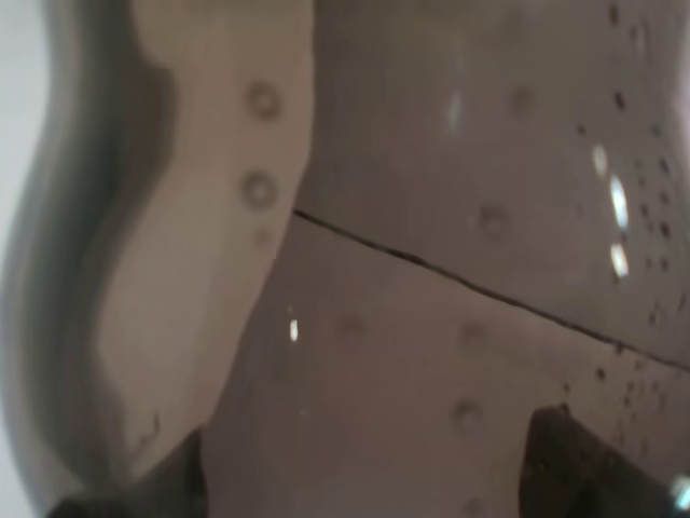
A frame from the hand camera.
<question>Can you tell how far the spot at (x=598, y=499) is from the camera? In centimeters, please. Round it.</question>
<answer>9 cm</answer>
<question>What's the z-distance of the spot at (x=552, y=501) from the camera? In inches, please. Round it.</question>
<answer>4 in</answer>
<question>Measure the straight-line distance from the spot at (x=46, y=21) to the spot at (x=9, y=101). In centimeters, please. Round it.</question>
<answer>3 cm</answer>
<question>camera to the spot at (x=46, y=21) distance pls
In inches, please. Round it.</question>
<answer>10 in</answer>
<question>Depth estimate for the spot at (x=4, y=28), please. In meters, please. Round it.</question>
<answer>0.24 m</answer>
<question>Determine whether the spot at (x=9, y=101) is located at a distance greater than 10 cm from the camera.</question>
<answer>Yes</answer>
